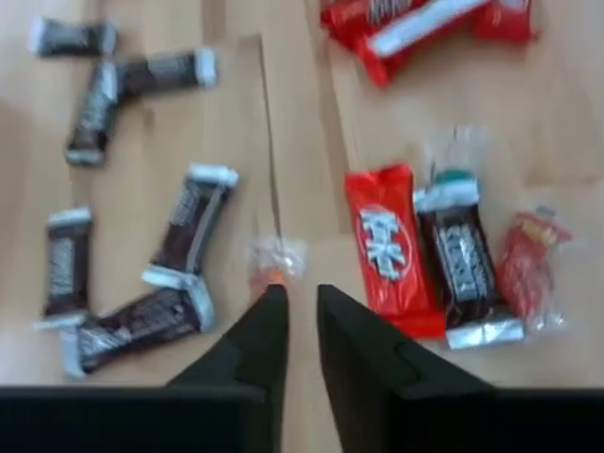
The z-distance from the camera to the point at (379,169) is 0.226 m.
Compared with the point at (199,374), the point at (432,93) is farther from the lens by 0.192 m.
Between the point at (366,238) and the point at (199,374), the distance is 0.163 m.
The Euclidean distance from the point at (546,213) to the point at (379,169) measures 0.087 m.
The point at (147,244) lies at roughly 0.238 m from the camera.
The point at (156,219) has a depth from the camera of 0.243 m.
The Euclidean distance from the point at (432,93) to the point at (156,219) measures 0.183 m.
